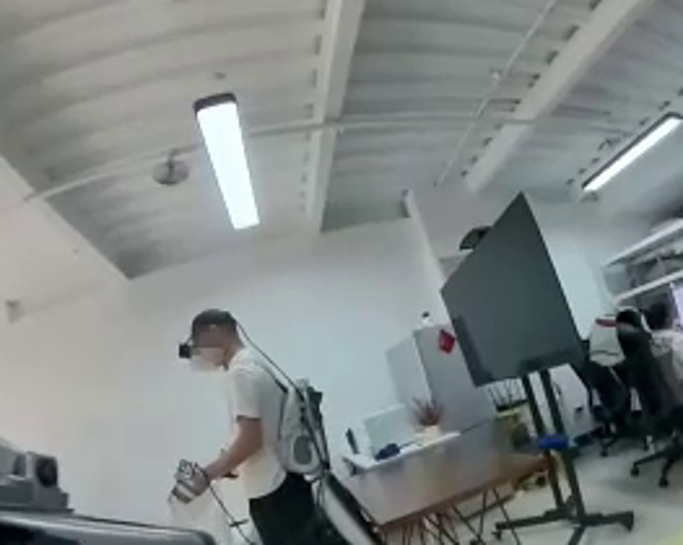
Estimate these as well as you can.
1. What is the depth value of the point at (x=177, y=419), in centimeters? Leave out the unit.
287
2. Answer this for the image: the point at (x=673, y=429) closer to the camera than the point at (x=515, y=496)?
yes
3. What depth does the camera see the point at (x=154, y=359) at, in centimeters? Leave out the unit.
304
4. Less than 160 cm from the camera: is that where the point at (x=214, y=221) is?
no
5. Has the point at (x=655, y=512) got more than 88 cm of space between it and the camera?
yes
